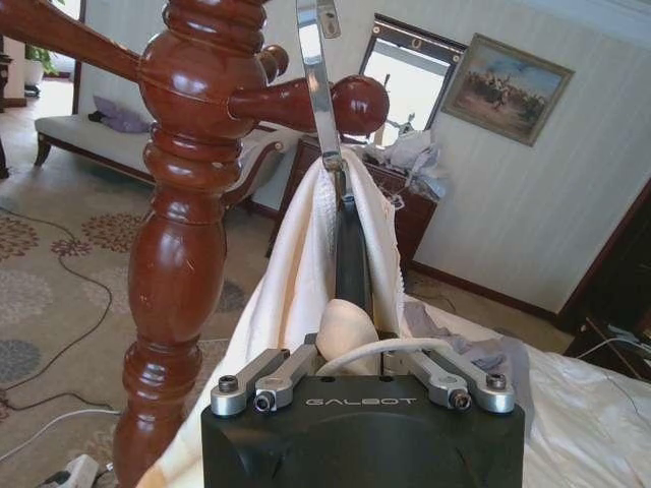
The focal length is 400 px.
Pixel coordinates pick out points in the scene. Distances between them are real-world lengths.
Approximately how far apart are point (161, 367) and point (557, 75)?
11.291ft

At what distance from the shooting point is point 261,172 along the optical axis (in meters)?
2.931

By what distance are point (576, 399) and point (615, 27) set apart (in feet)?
8.762

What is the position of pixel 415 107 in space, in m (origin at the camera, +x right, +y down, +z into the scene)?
(0.689, -1.106, 3.109)

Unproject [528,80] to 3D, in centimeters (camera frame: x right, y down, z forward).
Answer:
(149.6, -125.5, 295.8)

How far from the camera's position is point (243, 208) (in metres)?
3.575

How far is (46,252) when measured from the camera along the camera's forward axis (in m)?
2.170

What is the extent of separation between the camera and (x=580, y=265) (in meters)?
3.406

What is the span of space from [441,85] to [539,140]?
88.0 cm

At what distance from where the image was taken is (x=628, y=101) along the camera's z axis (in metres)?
2.922

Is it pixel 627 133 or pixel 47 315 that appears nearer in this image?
pixel 47 315

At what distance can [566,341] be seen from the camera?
3.347 metres

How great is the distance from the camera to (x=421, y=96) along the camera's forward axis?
10.088ft

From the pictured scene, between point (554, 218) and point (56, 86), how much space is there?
5824mm

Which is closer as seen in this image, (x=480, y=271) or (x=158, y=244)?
(x=158, y=244)

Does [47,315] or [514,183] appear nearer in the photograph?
[47,315]

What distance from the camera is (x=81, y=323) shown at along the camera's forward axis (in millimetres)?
1816
